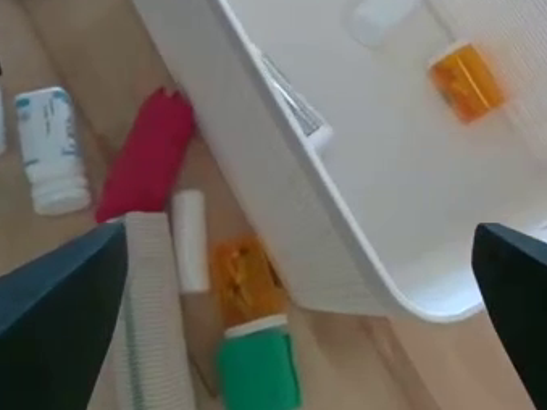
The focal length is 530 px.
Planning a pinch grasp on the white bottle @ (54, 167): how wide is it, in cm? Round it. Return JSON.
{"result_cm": 4}
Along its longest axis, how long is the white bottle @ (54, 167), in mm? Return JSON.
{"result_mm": 88}
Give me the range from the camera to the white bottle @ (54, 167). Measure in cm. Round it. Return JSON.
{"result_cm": 37}
